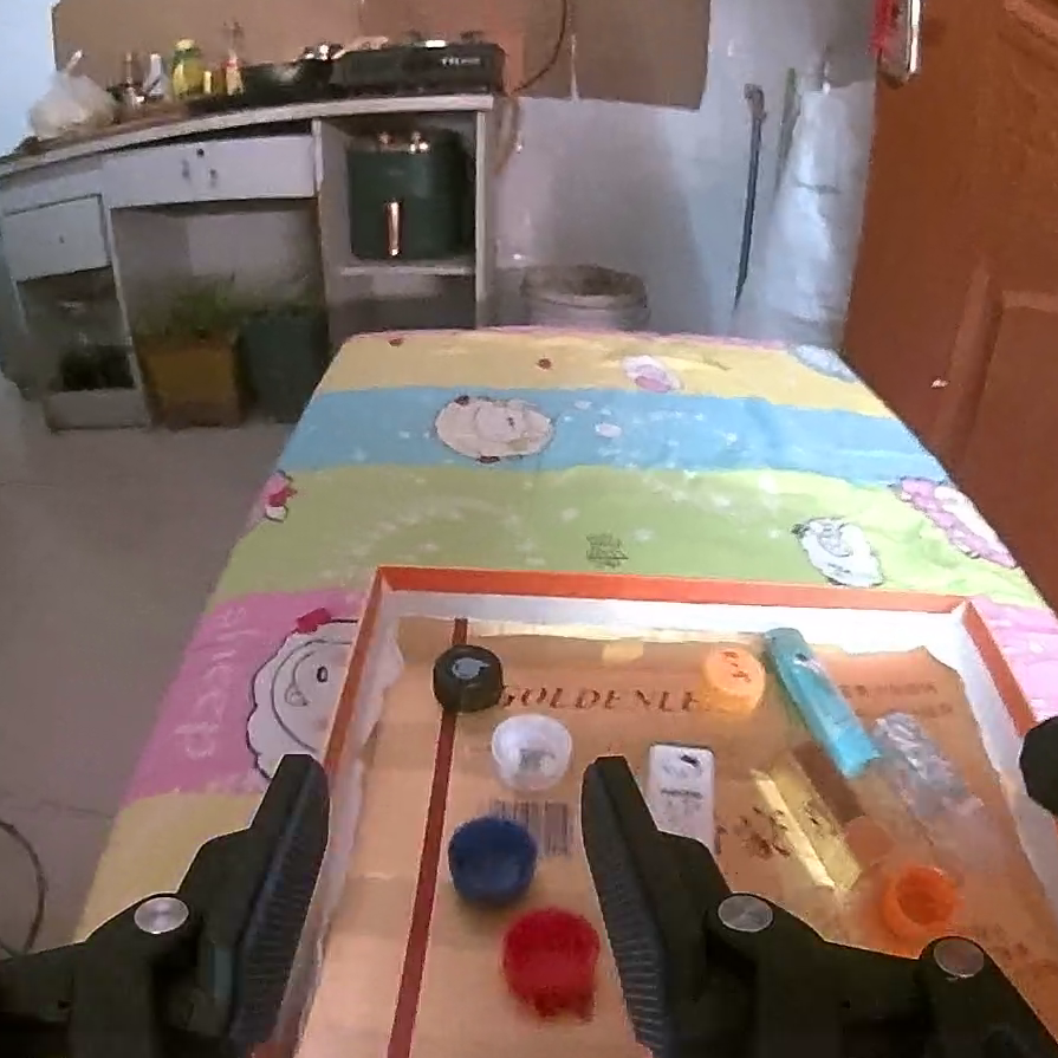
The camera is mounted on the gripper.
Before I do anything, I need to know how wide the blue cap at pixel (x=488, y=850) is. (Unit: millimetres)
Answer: 30 millimetres
